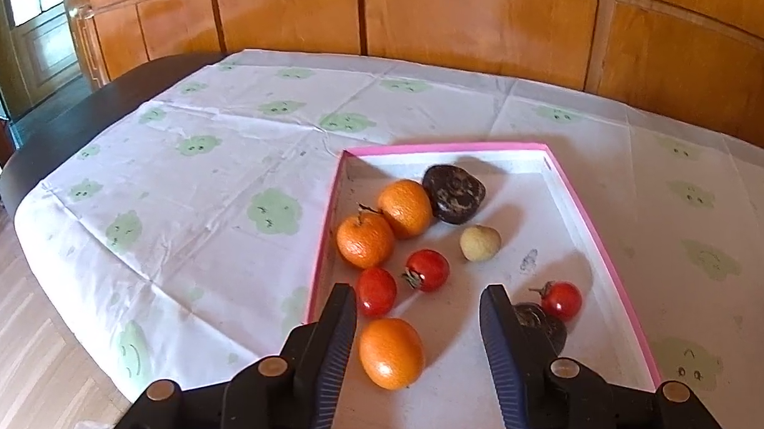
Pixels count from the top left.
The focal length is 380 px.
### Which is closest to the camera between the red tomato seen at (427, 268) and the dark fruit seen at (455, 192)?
The red tomato.

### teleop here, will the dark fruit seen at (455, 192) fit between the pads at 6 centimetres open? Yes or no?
Yes.

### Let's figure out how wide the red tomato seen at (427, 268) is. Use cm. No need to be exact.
3 centimetres.

